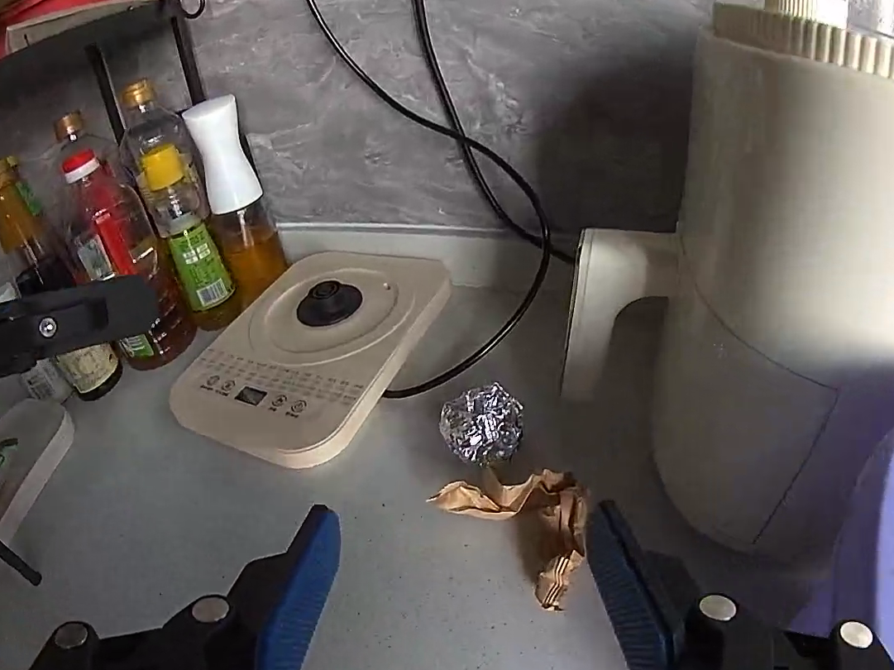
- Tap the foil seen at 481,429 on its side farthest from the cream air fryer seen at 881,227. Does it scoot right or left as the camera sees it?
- Right
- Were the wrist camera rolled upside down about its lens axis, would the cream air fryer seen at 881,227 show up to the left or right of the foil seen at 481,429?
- Left
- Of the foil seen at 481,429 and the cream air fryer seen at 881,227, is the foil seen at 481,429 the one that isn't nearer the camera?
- Yes
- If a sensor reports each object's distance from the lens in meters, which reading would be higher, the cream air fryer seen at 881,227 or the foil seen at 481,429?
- The foil
